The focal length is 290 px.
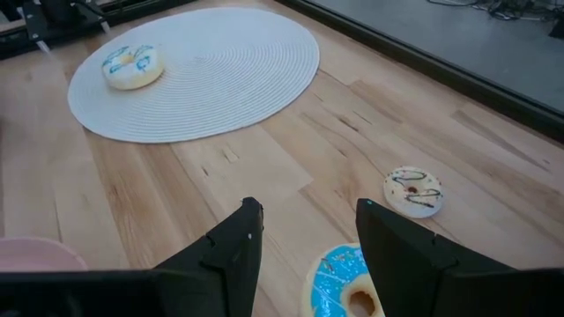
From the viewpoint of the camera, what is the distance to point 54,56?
18.87 inches

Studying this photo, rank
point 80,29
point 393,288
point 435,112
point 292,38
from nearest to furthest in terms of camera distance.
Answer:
point 393,288, point 435,112, point 292,38, point 80,29

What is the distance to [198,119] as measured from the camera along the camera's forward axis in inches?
13.55

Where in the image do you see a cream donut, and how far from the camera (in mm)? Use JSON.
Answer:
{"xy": [132, 65], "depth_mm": 380}

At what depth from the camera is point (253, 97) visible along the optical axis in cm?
36.5

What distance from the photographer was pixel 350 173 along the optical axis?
0.913 feet

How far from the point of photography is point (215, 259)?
6.2cm

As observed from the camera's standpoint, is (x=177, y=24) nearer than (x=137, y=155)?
No

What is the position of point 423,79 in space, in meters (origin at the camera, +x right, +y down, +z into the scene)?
(0.182, -0.105, 0.370)

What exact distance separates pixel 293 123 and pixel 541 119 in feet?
0.862

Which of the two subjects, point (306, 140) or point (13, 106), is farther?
point (13, 106)

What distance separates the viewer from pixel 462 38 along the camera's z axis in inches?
64.81

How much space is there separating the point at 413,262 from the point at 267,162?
9.18 inches

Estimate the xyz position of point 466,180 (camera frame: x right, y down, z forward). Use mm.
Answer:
(170, 19, 264)

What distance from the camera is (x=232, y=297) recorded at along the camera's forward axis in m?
0.065

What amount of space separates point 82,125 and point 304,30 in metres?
0.356

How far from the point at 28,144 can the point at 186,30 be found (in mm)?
301

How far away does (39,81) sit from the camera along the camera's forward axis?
42.9 cm

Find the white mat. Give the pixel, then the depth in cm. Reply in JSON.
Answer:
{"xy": [220, 71], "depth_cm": 41.1}
